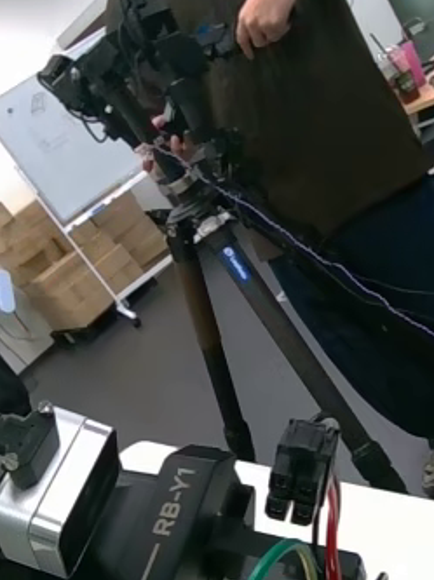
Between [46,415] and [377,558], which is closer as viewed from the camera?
[46,415]

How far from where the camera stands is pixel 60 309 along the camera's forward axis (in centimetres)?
475.5

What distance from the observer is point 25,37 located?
18.074 ft

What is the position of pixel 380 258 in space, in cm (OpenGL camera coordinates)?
(30.0, 5.7, -123.7)

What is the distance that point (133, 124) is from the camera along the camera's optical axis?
3.413 feet

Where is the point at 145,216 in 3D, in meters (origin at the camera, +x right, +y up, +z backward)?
(-0.494, 0.512, -4.956)

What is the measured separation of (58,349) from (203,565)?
16.957ft

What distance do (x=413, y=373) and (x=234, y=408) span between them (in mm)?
553

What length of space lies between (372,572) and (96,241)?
4400 millimetres

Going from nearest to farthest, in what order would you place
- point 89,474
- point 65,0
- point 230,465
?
point 89,474 → point 230,465 → point 65,0

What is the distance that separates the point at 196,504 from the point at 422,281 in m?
1.068

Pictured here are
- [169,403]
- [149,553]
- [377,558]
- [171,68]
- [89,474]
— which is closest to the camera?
[89,474]

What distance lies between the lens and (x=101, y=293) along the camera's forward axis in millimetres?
4860

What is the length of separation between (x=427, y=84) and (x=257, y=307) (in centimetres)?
133.8

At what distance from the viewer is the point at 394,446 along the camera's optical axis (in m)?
1.981

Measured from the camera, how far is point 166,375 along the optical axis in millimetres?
3545

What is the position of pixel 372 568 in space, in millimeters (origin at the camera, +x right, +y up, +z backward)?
(146, -264, -624)

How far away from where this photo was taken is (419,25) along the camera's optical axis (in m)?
4.958

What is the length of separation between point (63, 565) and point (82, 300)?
4663 mm

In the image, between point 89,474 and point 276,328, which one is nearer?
point 89,474

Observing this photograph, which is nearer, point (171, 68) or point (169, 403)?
point (171, 68)

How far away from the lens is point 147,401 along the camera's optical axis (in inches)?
133.38

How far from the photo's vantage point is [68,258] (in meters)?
4.774
